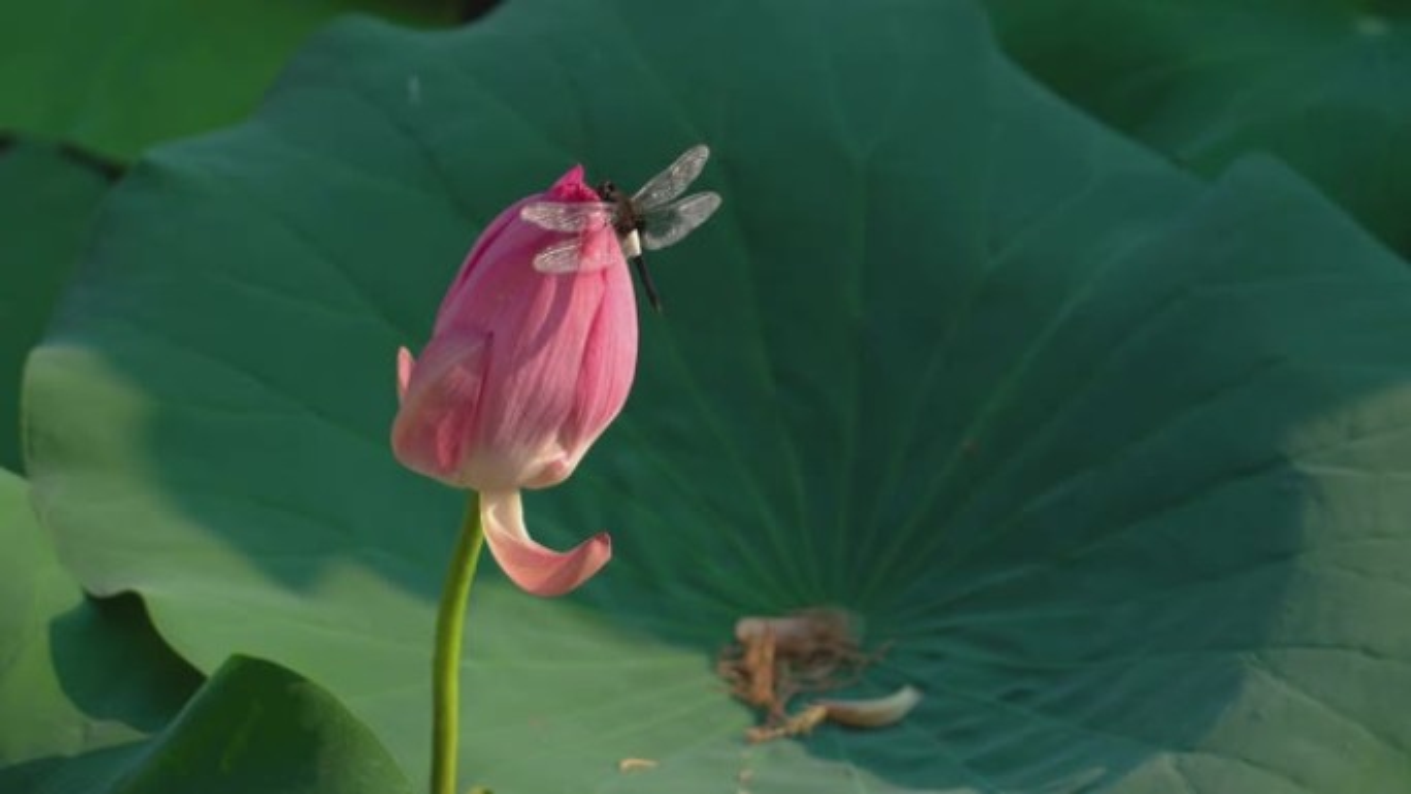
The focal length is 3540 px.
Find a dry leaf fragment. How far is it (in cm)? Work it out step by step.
Location: (871, 708)
Endpoints: (815, 706), (919, 702)
Size in the image = sqrt((919 - 815)^2 + (706 - 702)^2) = 104 px
True size ≈ 4.3 cm
Depth = focal length * true size / size in the image = 3540 * 4.3 / 104 = 146.4 cm
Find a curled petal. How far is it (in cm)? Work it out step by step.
Location: (535, 555)
Endpoints: (481, 516), (588, 578)
Size in the image = sqrt((588 - 481)^2 + (578 - 516)^2) = 124 px
True size ≈ 4.2 cm
Depth = focal length * true size / size in the image = 3540 * 4.2 / 124 = 119.9 cm
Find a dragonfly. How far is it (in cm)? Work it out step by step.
Location: (628, 219)
Endpoints: (535, 254), (712, 192)
Size in the image = sqrt((712 - 535)^2 + (254 - 192)^2) = 188 px
True size ≈ 6.4 cm
Depth = focal length * true size / size in the image = 3540 * 6.4 / 188 = 120.5 cm
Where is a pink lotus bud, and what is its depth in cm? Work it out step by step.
Location: (520, 382)
Endpoints: (496, 559), (574, 168)
Size in the image = sqrt((574 - 496)^2 + (559 - 168)^2) = 399 px
True size ≈ 13.3 cm
Depth = focal length * true size / size in the image = 3540 * 13.3 / 399 = 118.0 cm
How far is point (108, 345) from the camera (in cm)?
158.2
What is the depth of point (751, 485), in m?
1.612
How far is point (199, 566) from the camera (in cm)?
148.7
